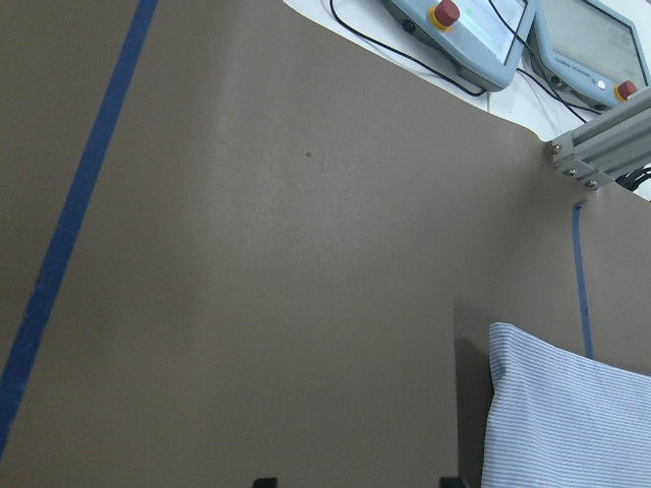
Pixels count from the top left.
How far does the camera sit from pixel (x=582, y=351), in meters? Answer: 0.395 m.
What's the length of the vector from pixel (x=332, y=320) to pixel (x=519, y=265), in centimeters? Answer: 18.7 cm.
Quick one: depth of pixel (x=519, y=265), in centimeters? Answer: 38.8 cm.
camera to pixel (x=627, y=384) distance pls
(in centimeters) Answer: 40.3 cm.
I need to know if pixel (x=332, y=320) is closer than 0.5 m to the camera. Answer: Yes.
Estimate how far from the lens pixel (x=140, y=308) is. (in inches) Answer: 9.3 in.
